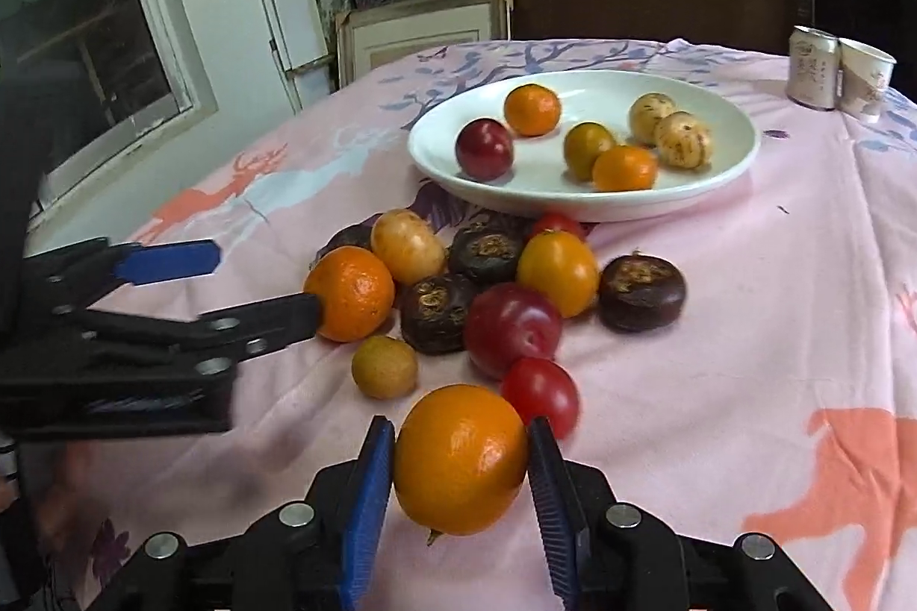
Q1. To get the cherry tomato at (541, 395) over to the small yellow fruit at (385, 366), would it have to go right or left in the image?
A1. left

Q2. With respect to the image's vertical axis, is the orange fruit at (461, 458) displaced down or up from the red plum?
A2. down

Q3. Quick one: the small yellow fruit at (385, 366) wider than 5 cm?
A3. no

Q4. To bring the small yellow fruit at (385, 366) over to the orange fruit at (461, 458), does the robot need to move it down or up in the image?
A4. down

Q5. Taking the red plum as the reference, is the orange fruit at (461, 458) farther or closer from the camera's point of view?
A5. closer

Q6. If the orange fruit at (461, 458) stays put, does the small yellow fruit at (385, 366) need a nudge closer to the camera or farther from the camera to meet it?
A6. closer

Q7. What 3D move in camera directions (left/right, up/down, forward/back) takes the cherry tomato at (541, 395) to the position of the red plum at (513, 327)?
A7. left by 1 cm, then up by 2 cm, then forward by 2 cm

